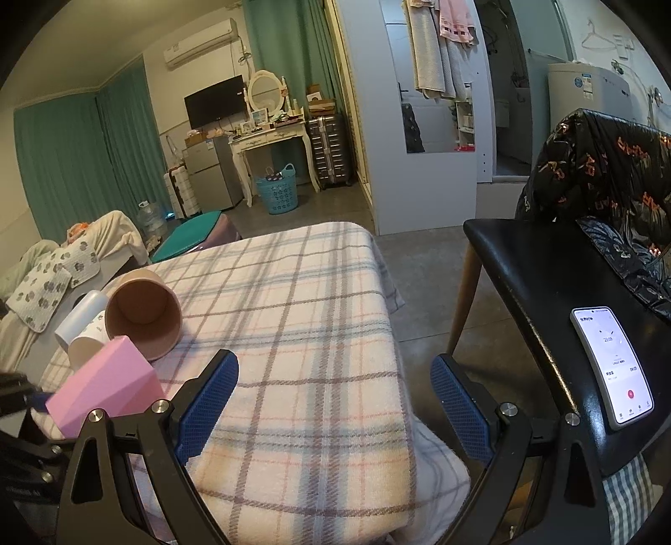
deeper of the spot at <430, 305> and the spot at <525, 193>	the spot at <430, 305>
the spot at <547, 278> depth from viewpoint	0.293m
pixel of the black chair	<545, 302>
